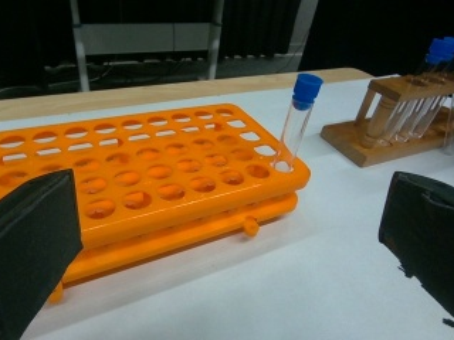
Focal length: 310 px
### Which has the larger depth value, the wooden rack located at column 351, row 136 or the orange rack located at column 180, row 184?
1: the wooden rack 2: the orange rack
1

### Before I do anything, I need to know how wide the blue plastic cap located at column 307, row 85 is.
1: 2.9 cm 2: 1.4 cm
2

